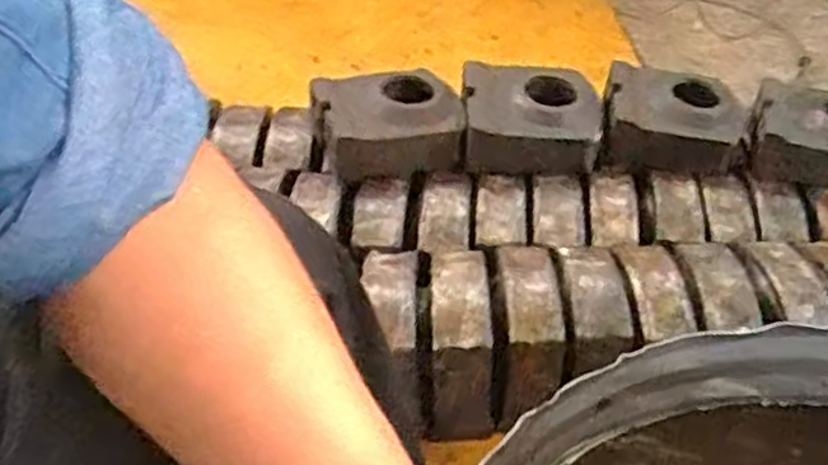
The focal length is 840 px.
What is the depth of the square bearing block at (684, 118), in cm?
118.6
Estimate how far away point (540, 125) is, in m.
1.088
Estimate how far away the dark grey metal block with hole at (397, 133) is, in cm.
109.5
